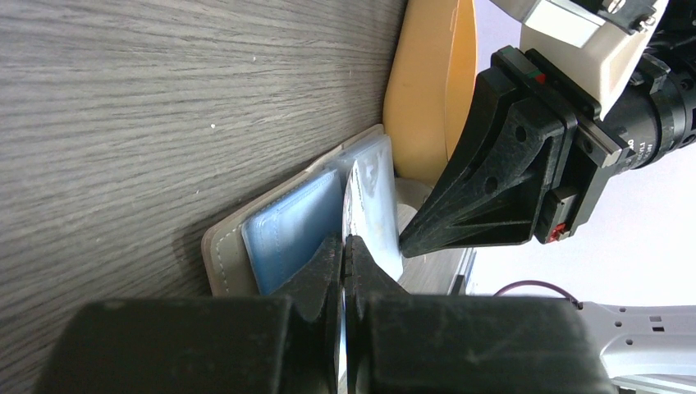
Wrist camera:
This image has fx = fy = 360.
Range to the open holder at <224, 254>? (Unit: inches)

4.2 inches

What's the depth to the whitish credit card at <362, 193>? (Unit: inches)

7.1 inches

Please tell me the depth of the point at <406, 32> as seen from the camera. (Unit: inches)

9.8 inches

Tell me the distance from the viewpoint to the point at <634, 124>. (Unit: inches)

6.5 inches

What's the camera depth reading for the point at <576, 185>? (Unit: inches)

6.9 inches

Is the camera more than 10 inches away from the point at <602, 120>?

Nope

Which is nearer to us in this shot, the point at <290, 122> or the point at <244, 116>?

The point at <244, 116>

